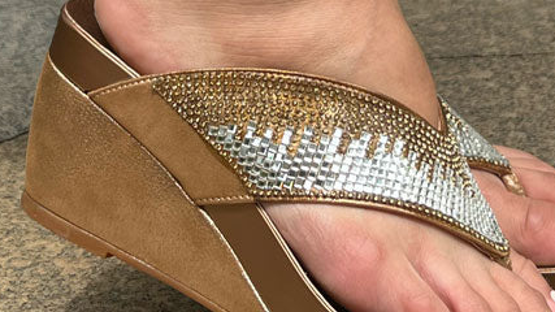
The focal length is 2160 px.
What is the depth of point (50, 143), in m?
0.809
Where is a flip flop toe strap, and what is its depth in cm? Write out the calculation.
Location: (333, 146)
Edges: (147, 78), (507, 241)
Apparent size = sqrt((507 - 147)^2 + (241 - 78)^2) = 395 px
Real size ≈ 14.2 cm
Distance = focal length * real size / apparent size = 2160 * 14.2 / 395 = 77.7 cm
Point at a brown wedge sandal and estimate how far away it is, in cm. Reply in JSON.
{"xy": [229, 247], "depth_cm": 77.6}
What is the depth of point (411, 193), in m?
0.772
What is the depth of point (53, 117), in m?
0.809
